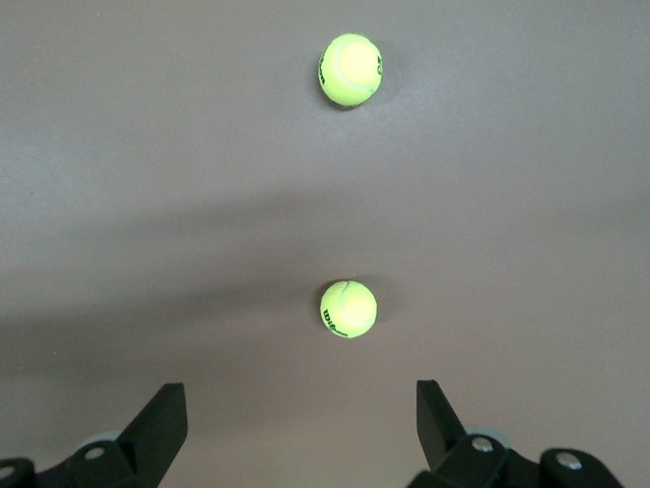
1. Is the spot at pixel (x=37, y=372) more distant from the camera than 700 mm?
No.
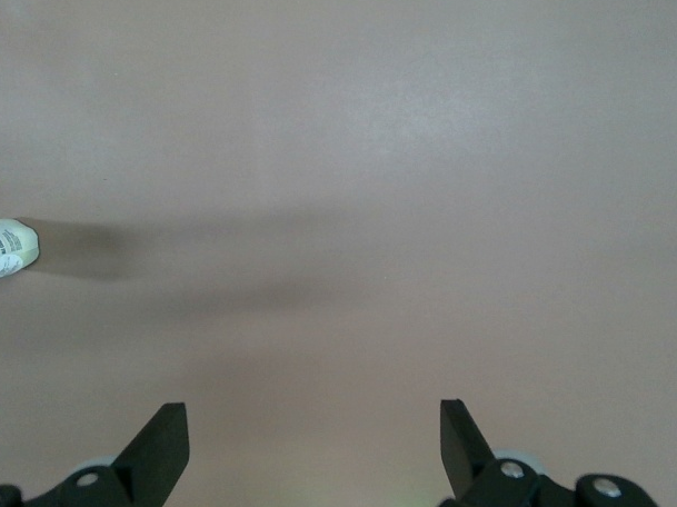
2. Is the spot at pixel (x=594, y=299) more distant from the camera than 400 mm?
Yes.
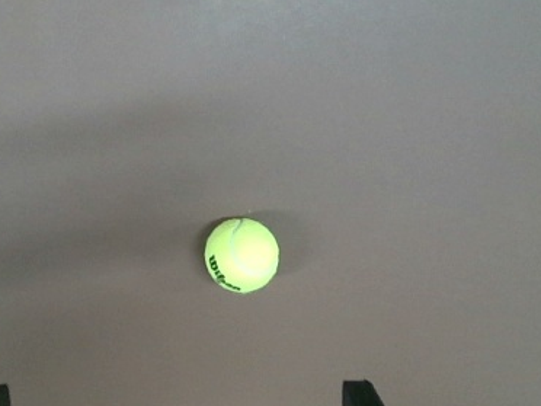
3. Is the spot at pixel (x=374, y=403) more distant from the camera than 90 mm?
Yes.
